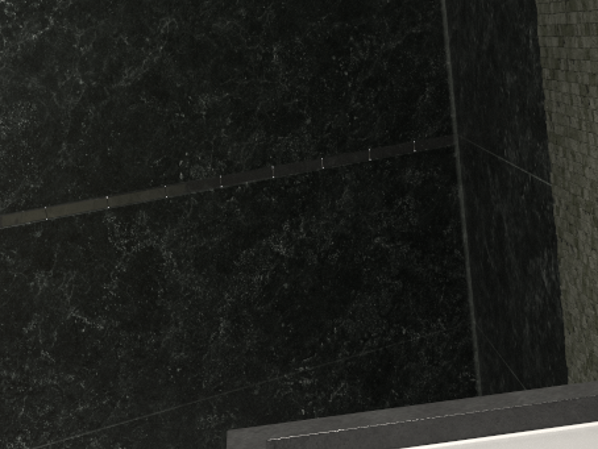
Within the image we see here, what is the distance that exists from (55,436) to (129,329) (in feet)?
0.97

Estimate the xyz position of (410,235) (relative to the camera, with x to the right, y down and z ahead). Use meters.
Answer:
(0.31, 0.03, 3.20)

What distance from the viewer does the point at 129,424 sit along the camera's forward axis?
285cm

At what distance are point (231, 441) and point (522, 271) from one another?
1.57m

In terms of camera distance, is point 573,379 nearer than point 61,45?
Yes

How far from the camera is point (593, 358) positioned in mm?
2067

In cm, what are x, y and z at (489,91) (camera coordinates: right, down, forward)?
(46, -32, 271)

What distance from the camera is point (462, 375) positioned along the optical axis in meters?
3.34

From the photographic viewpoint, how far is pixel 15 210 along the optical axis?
2659mm

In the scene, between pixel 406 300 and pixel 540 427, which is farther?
pixel 406 300

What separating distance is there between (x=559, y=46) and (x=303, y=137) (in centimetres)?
108

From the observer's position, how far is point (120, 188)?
109 inches

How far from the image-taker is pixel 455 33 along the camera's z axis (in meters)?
3.07

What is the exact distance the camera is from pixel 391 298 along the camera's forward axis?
3192 millimetres

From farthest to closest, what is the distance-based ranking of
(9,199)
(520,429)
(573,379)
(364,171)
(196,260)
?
(364,171) > (196,260) > (9,199) > (573,379) > (520,429)

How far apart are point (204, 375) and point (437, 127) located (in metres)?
0.94

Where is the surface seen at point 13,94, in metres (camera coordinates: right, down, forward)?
(-0.64, -0.30, 2.63)

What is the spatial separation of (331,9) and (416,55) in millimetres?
299

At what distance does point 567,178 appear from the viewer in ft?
6.89

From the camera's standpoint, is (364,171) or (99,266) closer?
(99,266)

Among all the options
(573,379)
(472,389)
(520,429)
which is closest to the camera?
(520,429)

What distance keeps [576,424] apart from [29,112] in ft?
5.93

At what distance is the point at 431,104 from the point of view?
10.5ft
